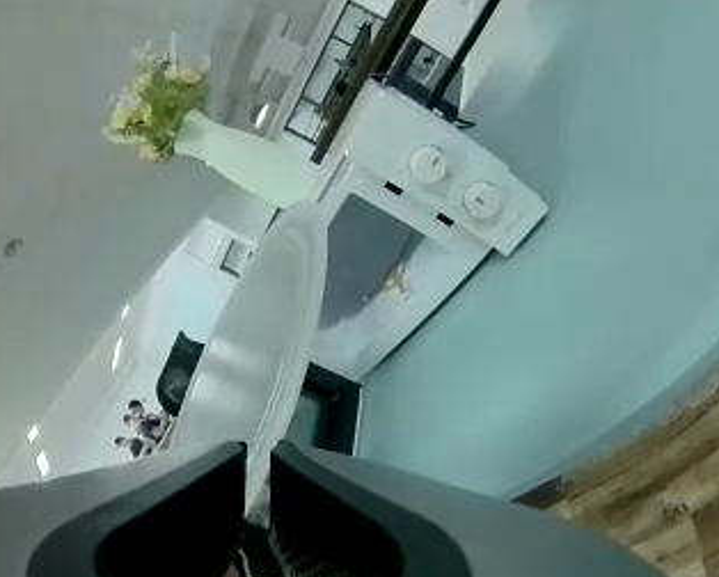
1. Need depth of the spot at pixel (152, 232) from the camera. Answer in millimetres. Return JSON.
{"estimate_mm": 3730}
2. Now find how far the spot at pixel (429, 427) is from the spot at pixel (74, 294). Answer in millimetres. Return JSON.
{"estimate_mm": 3631}
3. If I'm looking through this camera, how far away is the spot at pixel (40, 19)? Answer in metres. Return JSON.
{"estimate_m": 1.465}
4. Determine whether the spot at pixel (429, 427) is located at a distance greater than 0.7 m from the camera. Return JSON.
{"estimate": false}
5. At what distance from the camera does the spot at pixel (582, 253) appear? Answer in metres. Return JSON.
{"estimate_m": 0.342}
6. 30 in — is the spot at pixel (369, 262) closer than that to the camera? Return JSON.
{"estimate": true}
